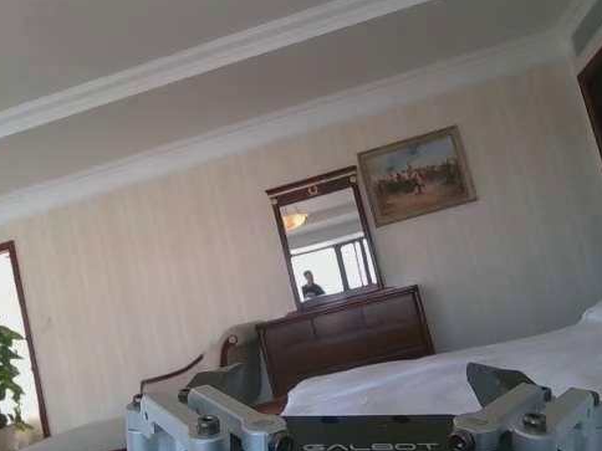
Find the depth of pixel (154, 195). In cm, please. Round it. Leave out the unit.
427

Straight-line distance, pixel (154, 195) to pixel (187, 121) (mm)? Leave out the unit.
780

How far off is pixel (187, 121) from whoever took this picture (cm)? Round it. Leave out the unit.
386

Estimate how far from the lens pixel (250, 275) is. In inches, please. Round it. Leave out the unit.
159

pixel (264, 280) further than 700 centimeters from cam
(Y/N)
N

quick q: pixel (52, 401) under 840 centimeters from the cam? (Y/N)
Y

